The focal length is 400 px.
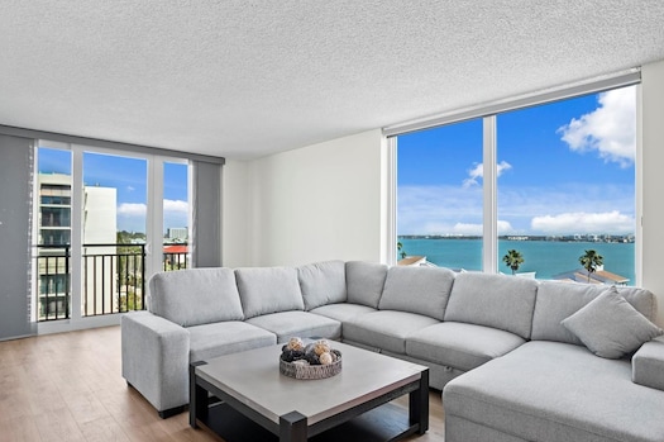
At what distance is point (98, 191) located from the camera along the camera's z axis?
5.25 m

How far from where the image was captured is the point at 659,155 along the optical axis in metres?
2.73

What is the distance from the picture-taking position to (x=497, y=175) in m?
3.79

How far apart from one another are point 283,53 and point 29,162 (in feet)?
12.1

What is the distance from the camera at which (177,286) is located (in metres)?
3.20

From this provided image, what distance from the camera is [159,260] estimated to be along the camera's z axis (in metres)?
5.67

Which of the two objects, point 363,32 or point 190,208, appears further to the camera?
point 190,208

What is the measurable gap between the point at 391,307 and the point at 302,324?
3.14 feet

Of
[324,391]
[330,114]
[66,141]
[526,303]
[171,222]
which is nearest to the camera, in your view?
[324,391]

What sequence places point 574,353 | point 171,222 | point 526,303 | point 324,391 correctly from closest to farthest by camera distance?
point 324,391 < point 574,353 < point 526,303 < point 171,222

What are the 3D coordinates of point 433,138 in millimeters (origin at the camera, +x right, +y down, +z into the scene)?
(1171, -943, 4640)

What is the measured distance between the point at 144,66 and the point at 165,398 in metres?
2.25

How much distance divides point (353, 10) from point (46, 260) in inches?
187

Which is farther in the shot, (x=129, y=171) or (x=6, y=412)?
(x=129, y=171)

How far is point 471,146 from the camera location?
4.13m

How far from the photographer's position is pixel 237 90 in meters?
3.42

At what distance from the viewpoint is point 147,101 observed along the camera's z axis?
145 inches

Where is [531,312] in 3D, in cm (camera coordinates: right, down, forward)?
(150, 68, 295)

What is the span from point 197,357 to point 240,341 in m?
0.31

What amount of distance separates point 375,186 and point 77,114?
313cm

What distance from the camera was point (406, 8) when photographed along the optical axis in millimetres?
2142

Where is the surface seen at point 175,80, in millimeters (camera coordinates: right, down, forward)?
(-1207, -1080, 3183)

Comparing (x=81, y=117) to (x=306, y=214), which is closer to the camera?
(x=81, y=117)
